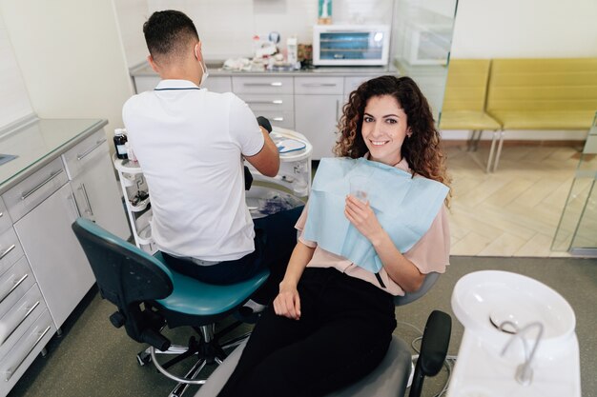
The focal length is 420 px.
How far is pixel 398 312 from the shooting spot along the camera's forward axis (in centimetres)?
218

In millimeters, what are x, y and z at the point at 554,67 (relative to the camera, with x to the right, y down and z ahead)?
(2226, -1144, 3609)

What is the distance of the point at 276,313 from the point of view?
1.33 meters

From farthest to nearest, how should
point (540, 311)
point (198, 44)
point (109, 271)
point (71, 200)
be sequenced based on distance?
1. point (71, 200)
2. point (198, 44)
3. point (109, 271)
4. point (540, 311)

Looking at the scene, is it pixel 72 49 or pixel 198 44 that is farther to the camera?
pixel 72 49

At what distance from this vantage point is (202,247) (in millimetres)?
1433

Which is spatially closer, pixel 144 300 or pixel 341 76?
pixel 144 300

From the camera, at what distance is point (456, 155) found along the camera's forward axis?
399 cm

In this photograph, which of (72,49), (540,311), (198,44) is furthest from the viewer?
(72,49)

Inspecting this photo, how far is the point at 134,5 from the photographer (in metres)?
3.43

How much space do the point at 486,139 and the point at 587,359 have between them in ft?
8.88

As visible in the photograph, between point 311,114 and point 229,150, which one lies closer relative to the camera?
point 229,150

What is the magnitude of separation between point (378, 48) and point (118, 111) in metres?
2.12

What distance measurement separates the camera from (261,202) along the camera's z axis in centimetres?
226

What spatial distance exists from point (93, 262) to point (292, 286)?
613mm

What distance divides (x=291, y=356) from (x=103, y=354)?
1256 millimetres

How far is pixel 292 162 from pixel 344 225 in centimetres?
72

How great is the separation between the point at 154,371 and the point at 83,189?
3.29 ft

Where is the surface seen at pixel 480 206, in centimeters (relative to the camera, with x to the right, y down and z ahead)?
(137, 6, 314)

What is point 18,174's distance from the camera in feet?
5.48

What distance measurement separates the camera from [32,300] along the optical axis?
1.81 metres

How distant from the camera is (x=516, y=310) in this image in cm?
88

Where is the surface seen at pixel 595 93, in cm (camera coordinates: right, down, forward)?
(259, -92, 362)
